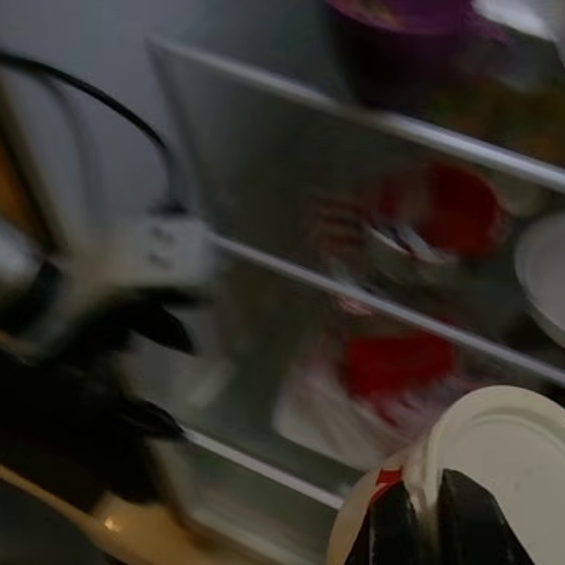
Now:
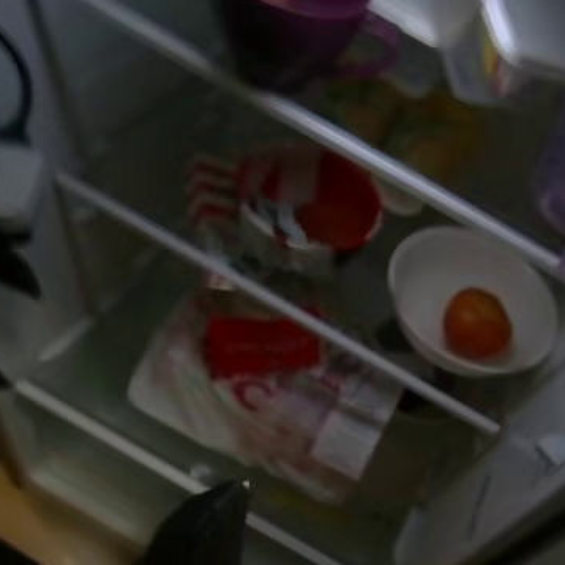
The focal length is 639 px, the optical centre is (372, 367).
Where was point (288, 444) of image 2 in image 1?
hidden
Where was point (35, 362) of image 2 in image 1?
[189, 408]
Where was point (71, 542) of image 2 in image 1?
out of view
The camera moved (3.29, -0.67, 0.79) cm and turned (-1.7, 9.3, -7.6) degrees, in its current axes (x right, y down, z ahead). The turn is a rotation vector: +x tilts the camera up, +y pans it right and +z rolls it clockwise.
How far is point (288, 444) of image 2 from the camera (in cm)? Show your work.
Match in image 1: hidden, so can't triangulate
Estimated depth ≈ 67.7 cm
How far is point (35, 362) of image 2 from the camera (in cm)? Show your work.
Match in image 1: (189, 408)
Lens distortion: small
With the camera's turn undone = (189, 408) rotated by (1.7, -9.3, 7.6) degrees = (68, 358)
Disparity in x = 68 - 35 = 33 px
Pixels from centre = 68 - 372 = -304 px
Depth = (focal length · move right - pixels from centre · move ahead) / disparity = (639 · 3.29 - (-304) · 0.79) / 33 = (2102.31 - (-240.16)) / 33 = 2342.47 / 33 = 71.0 cm
